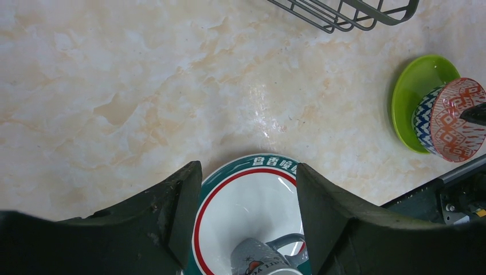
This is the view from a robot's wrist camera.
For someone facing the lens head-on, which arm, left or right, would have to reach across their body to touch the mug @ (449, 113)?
right
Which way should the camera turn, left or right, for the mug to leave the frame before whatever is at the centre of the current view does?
left
